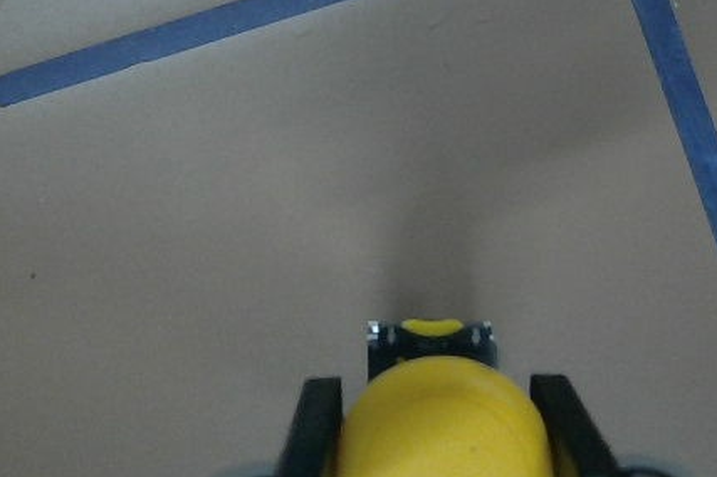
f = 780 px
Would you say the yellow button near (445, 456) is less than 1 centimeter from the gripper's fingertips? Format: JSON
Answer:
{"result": false}
